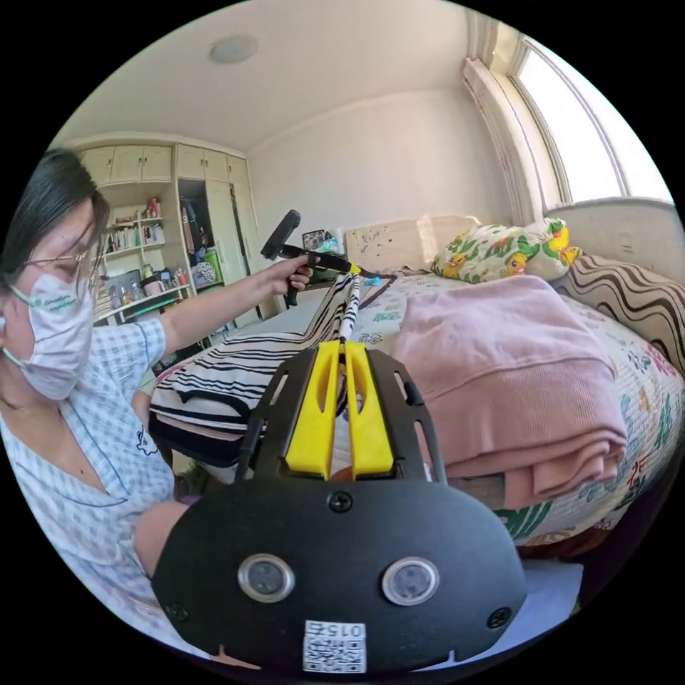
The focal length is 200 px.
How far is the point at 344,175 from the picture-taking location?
7.163 feet

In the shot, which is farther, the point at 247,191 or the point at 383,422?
the point at 247,191

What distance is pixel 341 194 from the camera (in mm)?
2317

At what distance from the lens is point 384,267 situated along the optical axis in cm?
242.8

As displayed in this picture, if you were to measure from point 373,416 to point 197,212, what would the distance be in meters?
3.365

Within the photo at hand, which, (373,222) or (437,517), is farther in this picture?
(373,222)

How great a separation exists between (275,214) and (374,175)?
1582mm

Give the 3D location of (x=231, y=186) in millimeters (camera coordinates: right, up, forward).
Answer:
(-1682, 2460, 2264)

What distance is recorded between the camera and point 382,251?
93.86 inches

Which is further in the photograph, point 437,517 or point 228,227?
point 228,227

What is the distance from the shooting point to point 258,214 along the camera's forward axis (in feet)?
8.981

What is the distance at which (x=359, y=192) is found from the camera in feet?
7.349

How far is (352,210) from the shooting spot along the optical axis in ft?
7.810

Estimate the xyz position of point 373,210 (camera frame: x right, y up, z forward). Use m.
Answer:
(0.440, 1.791, 2.296)

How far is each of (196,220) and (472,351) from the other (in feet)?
10.821

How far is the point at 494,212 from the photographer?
71.17 inches

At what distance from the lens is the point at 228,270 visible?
2.496m

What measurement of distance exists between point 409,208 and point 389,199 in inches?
11.30

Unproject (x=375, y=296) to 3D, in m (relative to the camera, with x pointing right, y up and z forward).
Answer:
(0.225, 0.313, 1.245)

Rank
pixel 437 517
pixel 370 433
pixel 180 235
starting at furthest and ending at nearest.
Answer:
pixel 180 235, pixel 370 433, pixel 437 517

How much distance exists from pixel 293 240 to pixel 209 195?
1.437 meters

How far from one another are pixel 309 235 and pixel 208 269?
147.2 centimetres

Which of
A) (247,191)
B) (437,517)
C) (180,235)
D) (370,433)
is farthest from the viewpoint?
(247,191)
